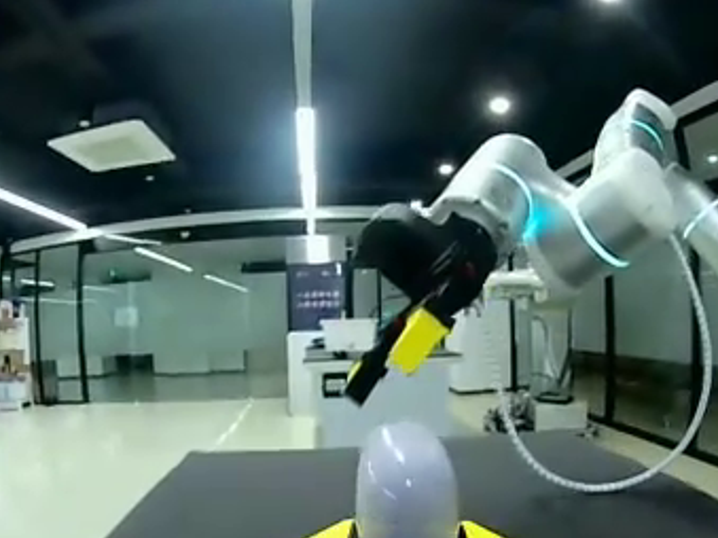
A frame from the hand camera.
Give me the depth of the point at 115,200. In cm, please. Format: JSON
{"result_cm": 482.8}
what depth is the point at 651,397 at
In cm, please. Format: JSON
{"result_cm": 273.0}
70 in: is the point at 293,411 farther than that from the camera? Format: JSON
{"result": true}
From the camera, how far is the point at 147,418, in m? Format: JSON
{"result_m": 3.918}
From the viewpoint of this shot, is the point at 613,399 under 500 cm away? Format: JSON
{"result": true}
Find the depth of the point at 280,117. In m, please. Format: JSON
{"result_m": 3.675}
